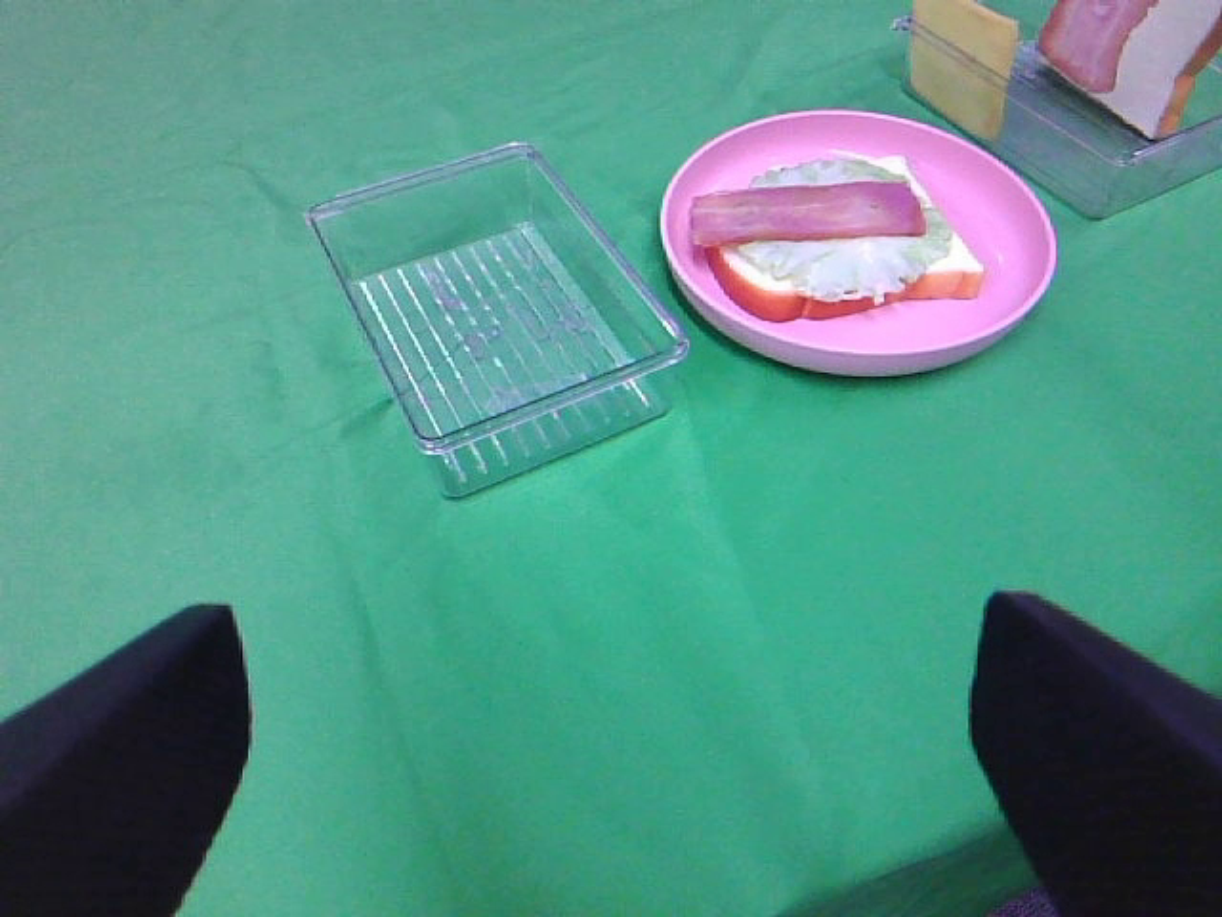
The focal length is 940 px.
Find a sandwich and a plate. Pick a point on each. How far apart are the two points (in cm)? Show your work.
Sandwich: at (829, 237), depth ≈ 51.0 cm
Plate: at (898, 339), depth ≈ 49.3 cm
Gap across the image ≈ 6.5 cm
Depth gap = 51.0 - 49.3 = 1.7 cm
Total distance = sqrt(gap across the image^2 + depth gap^2) = sqrt(6.5^2 + 1.7^2) = 6.7 cm
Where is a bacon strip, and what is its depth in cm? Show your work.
Position in the image: (854, 209)
Edges: (692, 219), (919, 206)
Size in the image = sqrt((919 - 692)^2 + (219 - 206)^2) = 227 px
Real size ≈ 12.5 cm
Distance from the camera = focal length * real size / size in the image = 940 * 12.5 / 227 = 51.8 cm
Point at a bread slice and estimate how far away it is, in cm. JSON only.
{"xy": [770, 297], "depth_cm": 49.7}
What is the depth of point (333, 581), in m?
0.41
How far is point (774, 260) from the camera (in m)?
0.50
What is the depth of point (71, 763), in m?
0.08
